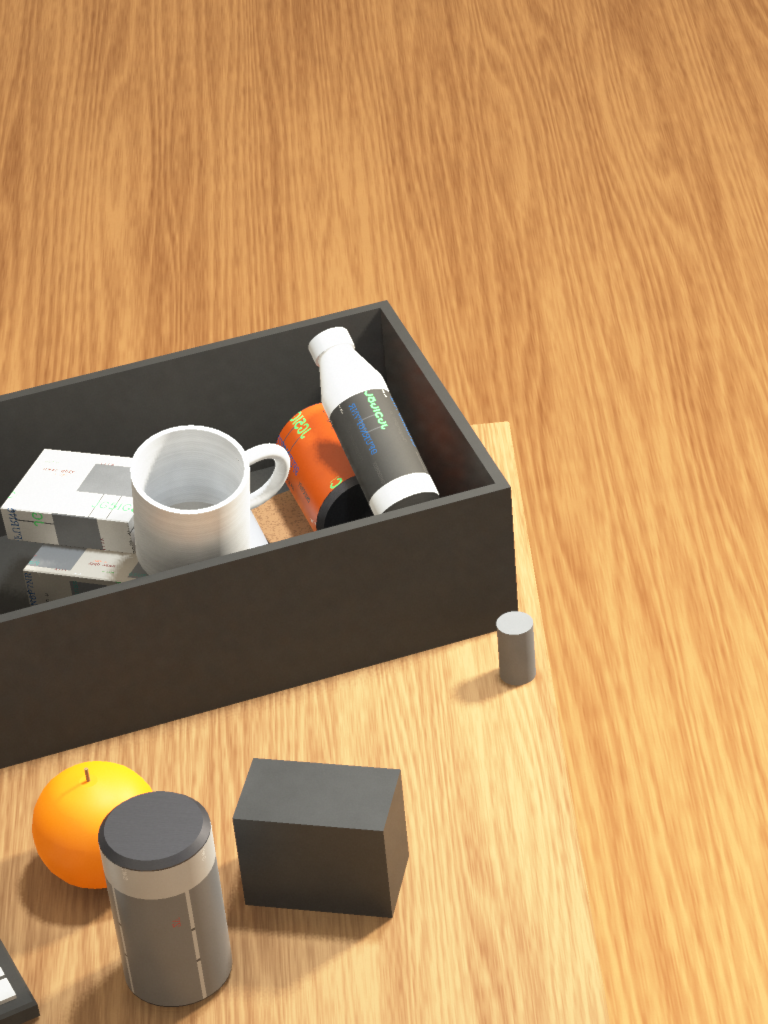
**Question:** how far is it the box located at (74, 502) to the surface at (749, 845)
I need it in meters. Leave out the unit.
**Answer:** 0.96

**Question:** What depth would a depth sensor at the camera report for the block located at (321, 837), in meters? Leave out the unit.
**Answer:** 1.59

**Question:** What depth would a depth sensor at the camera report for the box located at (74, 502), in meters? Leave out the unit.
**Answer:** 1.81

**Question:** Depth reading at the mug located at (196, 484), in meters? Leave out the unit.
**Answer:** 1.80

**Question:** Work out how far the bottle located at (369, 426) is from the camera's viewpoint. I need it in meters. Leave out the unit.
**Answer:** 1.79

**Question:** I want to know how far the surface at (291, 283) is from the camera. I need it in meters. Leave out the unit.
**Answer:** 3.40

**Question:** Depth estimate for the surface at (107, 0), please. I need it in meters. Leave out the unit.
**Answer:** 4.12

